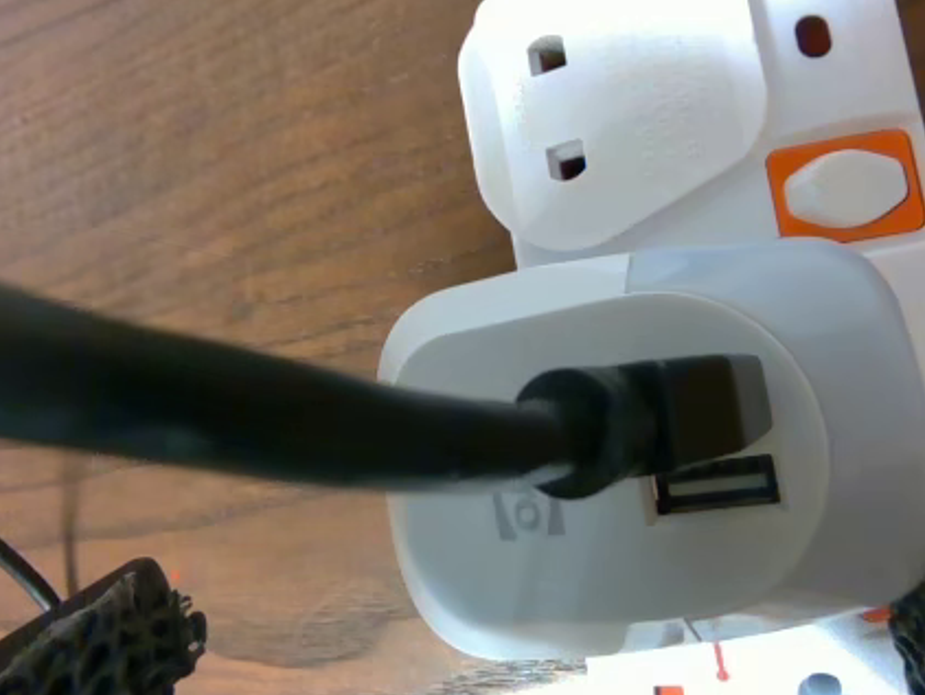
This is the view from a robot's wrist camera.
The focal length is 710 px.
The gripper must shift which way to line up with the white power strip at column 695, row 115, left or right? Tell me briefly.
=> Right, as far as I can tell.
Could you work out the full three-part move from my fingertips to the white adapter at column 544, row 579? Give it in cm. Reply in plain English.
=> 0.5 centimetres right, 1.0 centimetres up and 0.7 centimetres back to reach the white adapter at column 544, row 579.
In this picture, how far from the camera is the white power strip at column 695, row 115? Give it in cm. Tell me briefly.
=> Somewhere near 10.6 centimetres.
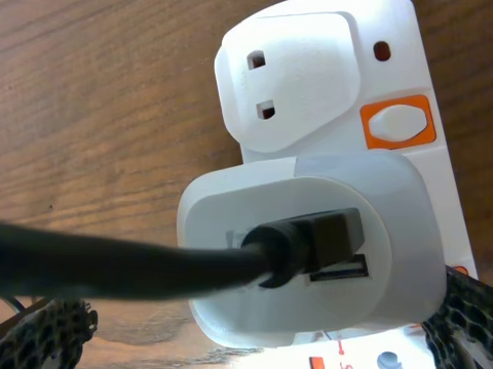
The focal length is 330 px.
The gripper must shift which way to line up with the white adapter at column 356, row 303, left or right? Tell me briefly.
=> Right, as far as I can tell.
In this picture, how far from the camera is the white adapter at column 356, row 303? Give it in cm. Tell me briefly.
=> Somewhere near 7.5 centimetres.
